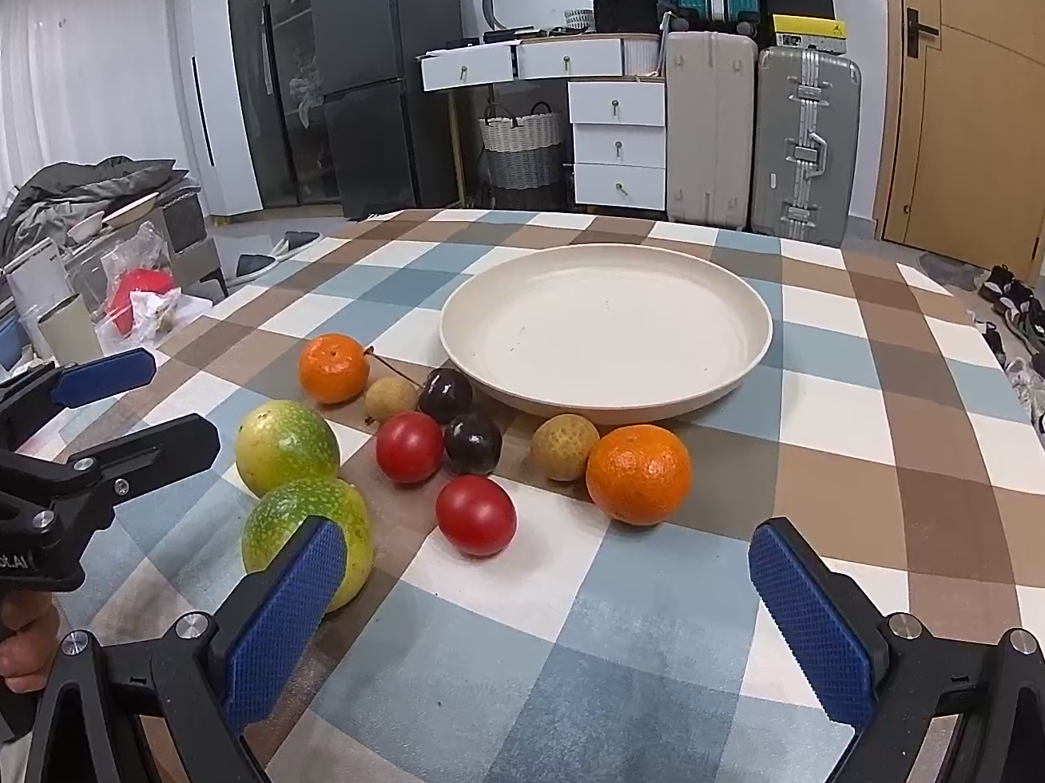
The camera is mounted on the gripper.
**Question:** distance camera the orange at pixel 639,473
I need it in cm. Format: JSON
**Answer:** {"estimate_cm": 19.3}

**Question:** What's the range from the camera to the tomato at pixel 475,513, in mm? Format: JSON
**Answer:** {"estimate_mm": 191}

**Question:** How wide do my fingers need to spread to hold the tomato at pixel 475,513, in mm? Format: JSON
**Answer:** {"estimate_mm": 37}

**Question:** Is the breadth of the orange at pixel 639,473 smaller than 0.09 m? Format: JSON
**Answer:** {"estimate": true}

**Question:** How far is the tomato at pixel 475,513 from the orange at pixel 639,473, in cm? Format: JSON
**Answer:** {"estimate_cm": 6.8}

